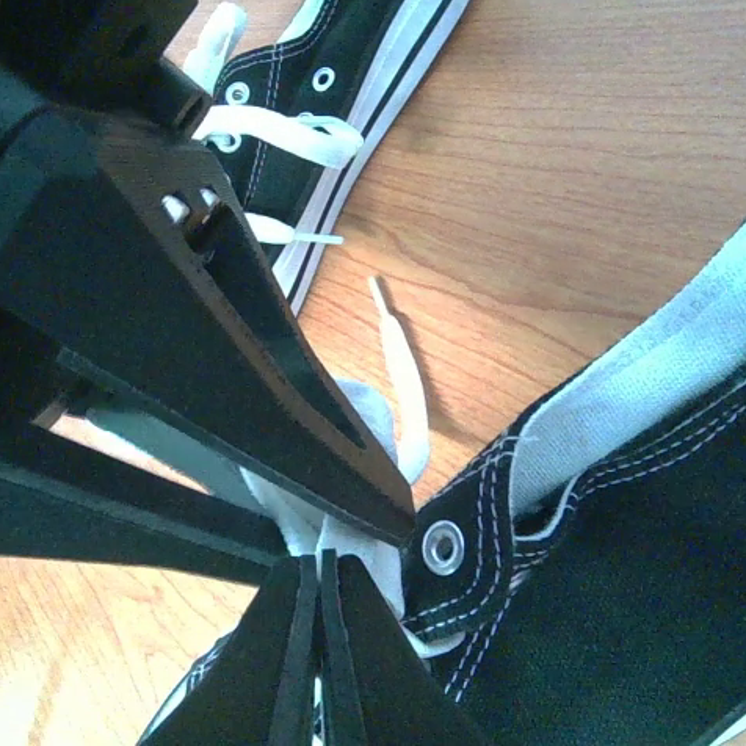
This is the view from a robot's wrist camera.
- Relative to the white sole at (304, 256), does the metal eyelet at (444, 538) belong to the foreground or the background of the shot? Return JSON.
- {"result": "the foreground"}
- If the frame were rotated by one half-turn, where would the shoe at (307, 102) sit relative to the metal eyelet at (444, 538), right or left? Return JSON.
- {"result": "right"}
- In pixel coordinates where y counts downward from the top row, which of the metal eyelet at (444, 538) or the shoe at (307, 102) has the smaller y value? Return JSON.
- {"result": "the shoe"}
- A curtain drawn across the picture starting from the left side would cover which first, the metal eyelet at (444, 538) or the white sole at (304, 256)? Return JSON.
- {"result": "the white sole"}
- After rotating the image 180 degrees, would the white sole at (304, 256) be shown lower than the shoe at (307, 102)? Return JSON.
- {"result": "no"}
- For a time-of-flight sensor at the lens, would the shoe at (307, 102) or the metal eyelet at (444, 538) return its echo earlier? Answer the shoe at (307, 102) or the metal eyelet at (444, 538). Return JSON.
- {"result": "the metal eyelet"}
